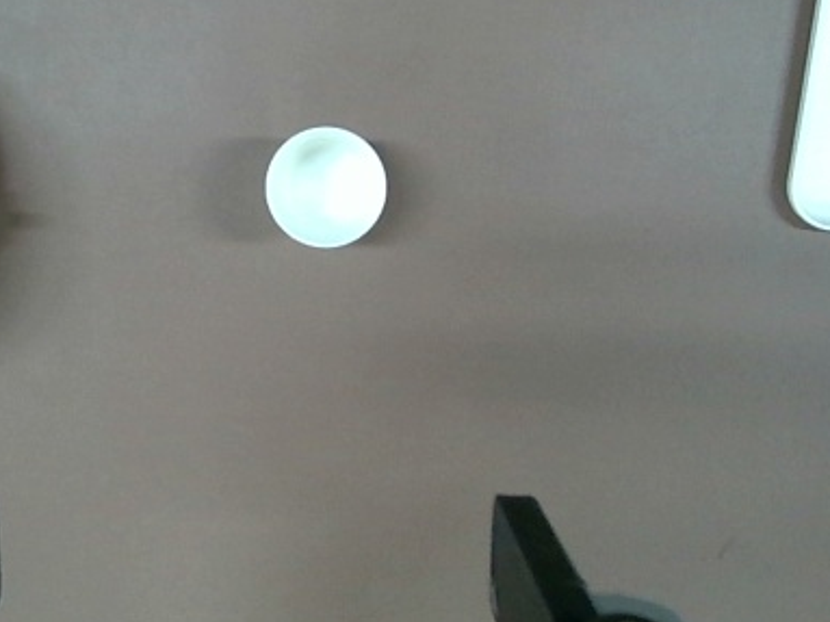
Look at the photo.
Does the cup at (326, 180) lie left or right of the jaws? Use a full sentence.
Compared with the jaws, the cup at (326, 180) is off to the right.

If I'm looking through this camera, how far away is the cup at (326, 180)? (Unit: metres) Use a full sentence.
Measured from the camera, the cup at (326, 180) is 0.549 m away.

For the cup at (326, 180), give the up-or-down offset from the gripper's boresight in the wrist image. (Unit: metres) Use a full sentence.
In the gripper's frame, the cup at (326, 180)'s up/down displacement from the approach line is 0.056 m up.

